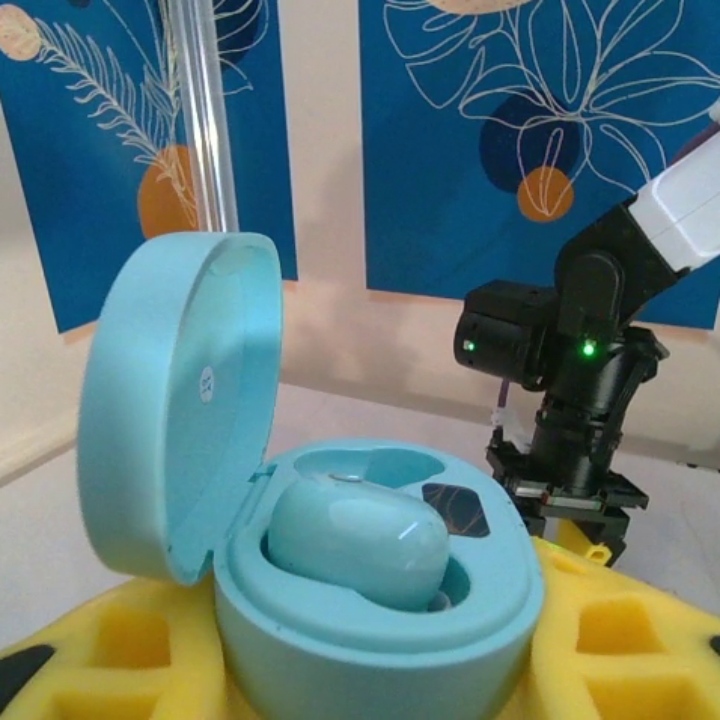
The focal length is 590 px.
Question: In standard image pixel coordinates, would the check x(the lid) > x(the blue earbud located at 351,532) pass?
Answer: no

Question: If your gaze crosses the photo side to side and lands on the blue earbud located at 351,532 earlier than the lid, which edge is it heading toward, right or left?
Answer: left

